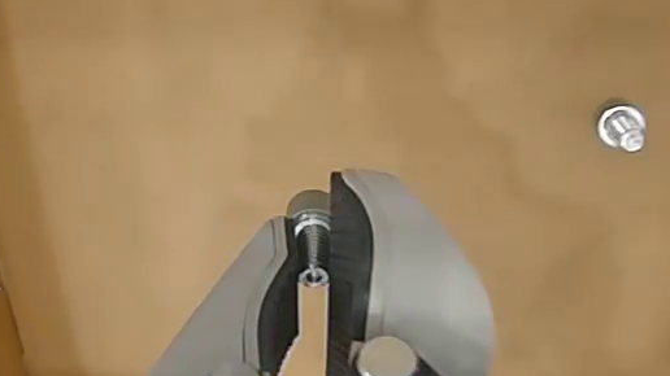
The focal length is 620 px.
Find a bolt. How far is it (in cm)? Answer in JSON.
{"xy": [312, 209], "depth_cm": 12.7}
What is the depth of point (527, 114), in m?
0.186
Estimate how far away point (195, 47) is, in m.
0.200
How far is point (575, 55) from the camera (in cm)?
17.7
